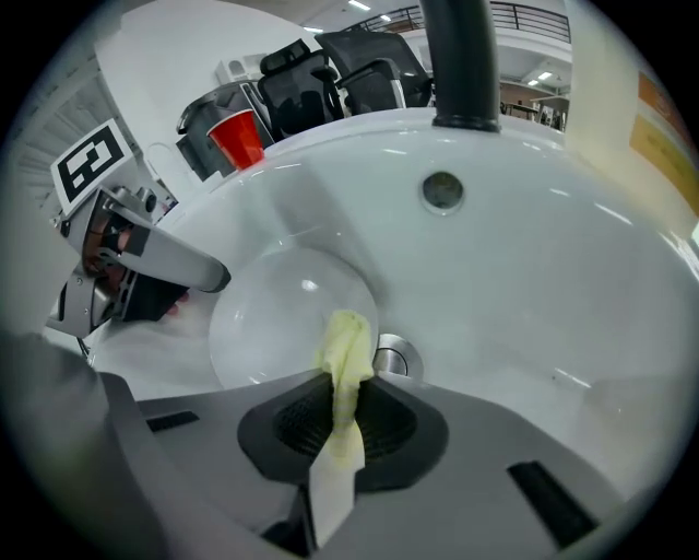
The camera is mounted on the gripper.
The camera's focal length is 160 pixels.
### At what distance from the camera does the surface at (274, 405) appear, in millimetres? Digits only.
56

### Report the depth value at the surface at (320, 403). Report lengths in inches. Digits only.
3.0

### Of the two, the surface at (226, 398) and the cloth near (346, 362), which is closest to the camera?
surface at (226, 398)

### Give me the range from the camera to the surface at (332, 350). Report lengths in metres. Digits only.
0.097

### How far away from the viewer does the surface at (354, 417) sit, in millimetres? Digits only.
88

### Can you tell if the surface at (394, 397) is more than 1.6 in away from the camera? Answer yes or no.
yes

